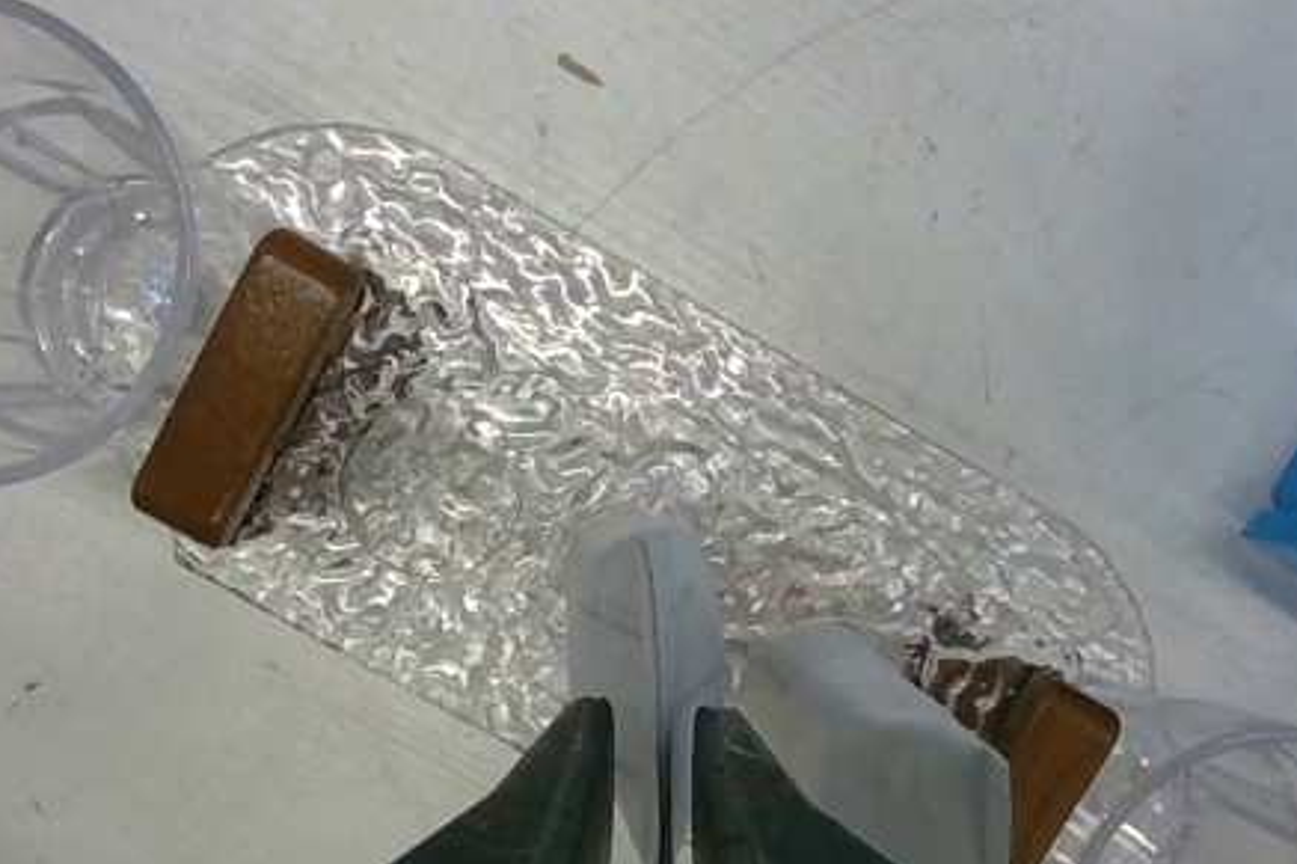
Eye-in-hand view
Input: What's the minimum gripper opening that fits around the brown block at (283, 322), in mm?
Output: 20mm
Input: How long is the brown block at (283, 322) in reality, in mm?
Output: 58mm
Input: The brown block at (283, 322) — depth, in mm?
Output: 212mm
